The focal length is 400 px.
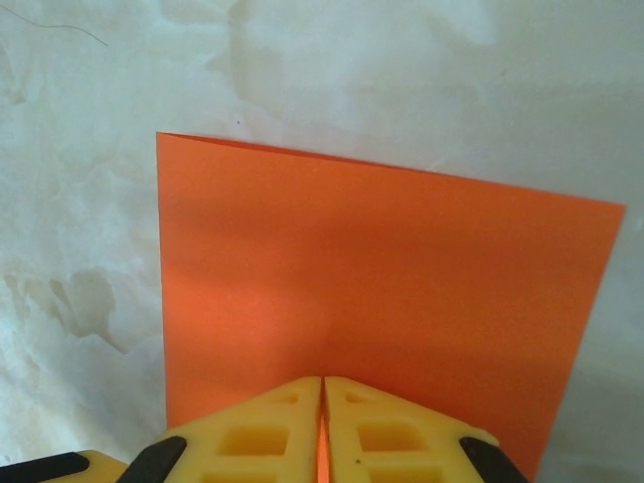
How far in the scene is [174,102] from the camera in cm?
10.2

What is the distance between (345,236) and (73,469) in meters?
0.13

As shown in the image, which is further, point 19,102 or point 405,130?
point 19,102

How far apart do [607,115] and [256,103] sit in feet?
0.22

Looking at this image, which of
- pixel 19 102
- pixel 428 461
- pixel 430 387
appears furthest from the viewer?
pixel 19 102

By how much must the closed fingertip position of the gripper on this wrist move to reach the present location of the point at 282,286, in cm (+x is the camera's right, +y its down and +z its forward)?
(-1.0, -2.6, 0.1)

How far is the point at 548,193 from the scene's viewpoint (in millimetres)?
66

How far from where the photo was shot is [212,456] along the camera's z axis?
59 mm

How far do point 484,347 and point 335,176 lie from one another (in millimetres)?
45

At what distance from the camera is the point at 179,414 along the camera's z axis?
0.404 ft

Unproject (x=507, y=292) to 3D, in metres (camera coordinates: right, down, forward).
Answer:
(0.034, 0.008, 0.071)

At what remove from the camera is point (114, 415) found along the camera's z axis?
0.468 feet

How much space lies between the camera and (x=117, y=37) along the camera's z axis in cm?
10.9

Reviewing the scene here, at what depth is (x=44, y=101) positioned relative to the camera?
130 mm

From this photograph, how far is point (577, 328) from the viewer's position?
67 mm

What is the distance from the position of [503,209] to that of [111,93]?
0.361ft

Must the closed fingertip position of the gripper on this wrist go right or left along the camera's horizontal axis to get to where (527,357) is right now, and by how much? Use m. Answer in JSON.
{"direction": "right", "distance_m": 0.037}

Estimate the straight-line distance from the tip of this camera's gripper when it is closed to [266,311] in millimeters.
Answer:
25

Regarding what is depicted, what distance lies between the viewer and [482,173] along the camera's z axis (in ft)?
0.23

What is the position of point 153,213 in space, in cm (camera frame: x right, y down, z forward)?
(-4.9, -0.9, 11.4)

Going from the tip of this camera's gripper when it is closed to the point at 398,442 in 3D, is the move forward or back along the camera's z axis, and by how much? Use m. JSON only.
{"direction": "back", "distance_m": 0.022}

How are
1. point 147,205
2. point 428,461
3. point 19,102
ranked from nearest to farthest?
point 428,461 → point 147,205 → point 19,102

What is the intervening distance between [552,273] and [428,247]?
22mm

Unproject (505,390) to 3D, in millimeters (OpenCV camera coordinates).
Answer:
(35, 28, 74)

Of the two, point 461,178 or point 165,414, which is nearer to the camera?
point 461,178

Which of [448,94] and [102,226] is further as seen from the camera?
[102,226]

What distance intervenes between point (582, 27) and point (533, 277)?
0.04 meters
